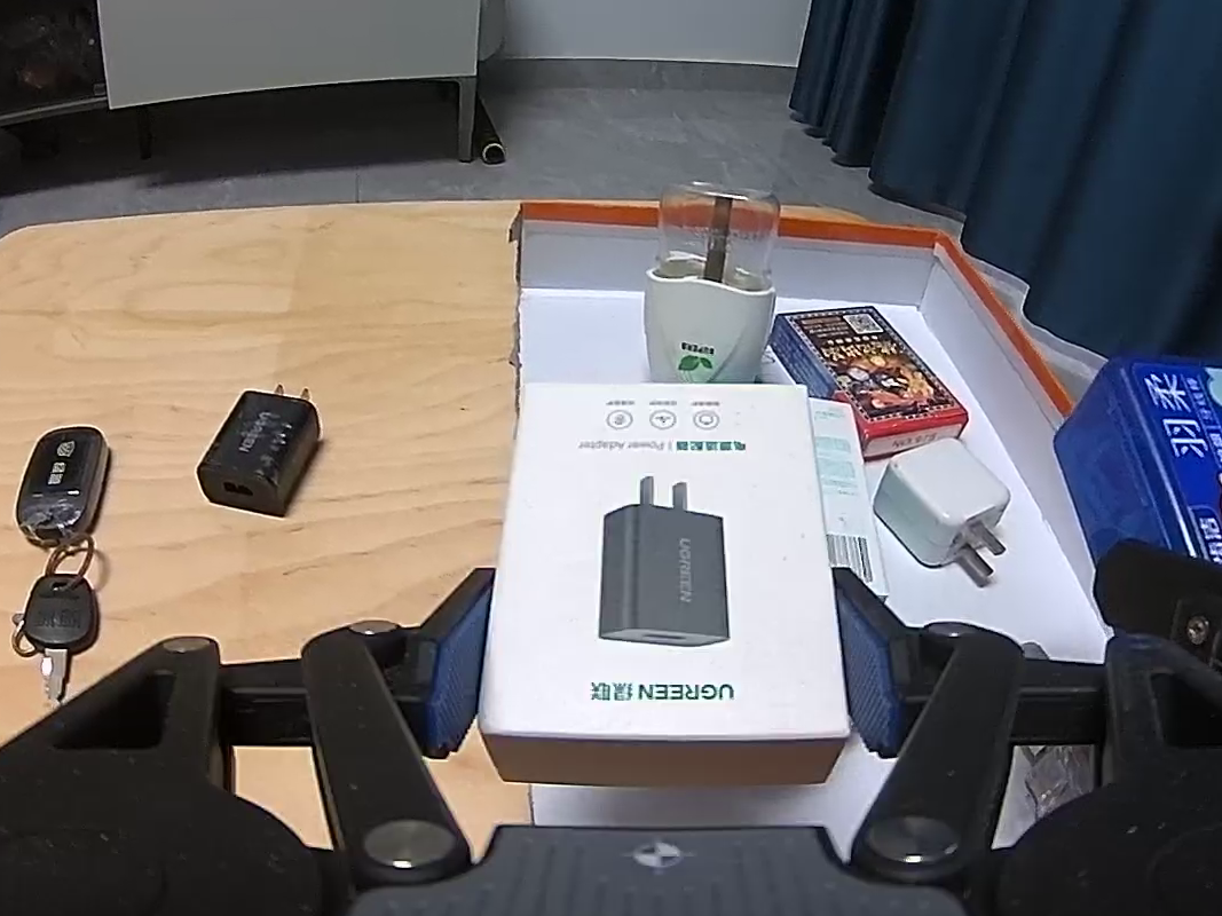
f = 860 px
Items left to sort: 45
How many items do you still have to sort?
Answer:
You still have 45 items left to sort.
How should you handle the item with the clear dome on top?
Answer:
Grip it gently by its solid white base and keep it upright, so the clear dome isn't squeezed or knocked off.
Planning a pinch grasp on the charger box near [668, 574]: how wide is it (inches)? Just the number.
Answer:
2.2
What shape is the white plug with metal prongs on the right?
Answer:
A cube with rounded edges
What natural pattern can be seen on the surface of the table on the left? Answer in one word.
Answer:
Woodgrain
